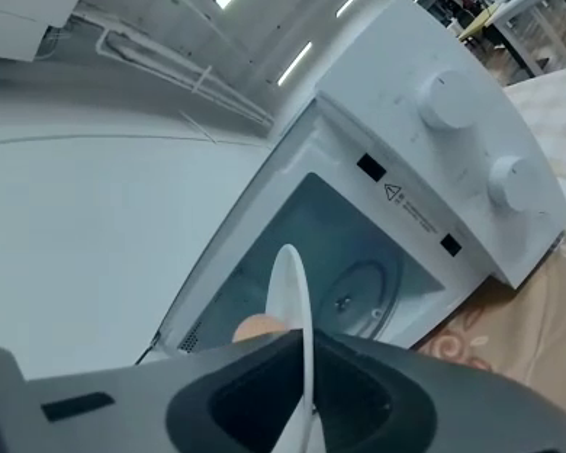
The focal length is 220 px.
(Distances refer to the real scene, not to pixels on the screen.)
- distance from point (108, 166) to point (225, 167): 1.139m.
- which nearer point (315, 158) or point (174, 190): Point (315, 158).
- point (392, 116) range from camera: 0.115m.
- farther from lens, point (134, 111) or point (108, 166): Point (134, 111).
